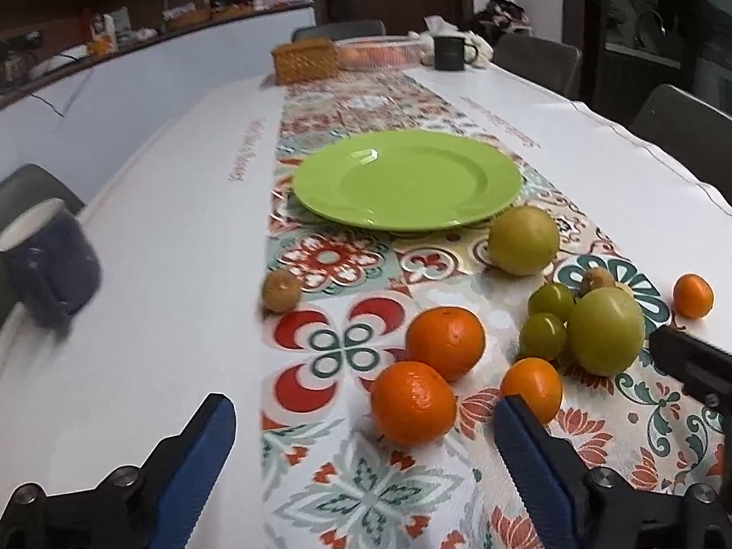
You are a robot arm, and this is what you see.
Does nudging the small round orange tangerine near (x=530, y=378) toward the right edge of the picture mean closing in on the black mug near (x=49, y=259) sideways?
no
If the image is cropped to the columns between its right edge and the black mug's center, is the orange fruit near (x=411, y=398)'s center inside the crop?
yes
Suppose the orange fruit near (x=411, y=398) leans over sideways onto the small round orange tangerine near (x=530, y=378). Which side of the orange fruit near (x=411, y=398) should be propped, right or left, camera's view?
right
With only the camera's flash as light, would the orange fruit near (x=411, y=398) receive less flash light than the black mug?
no
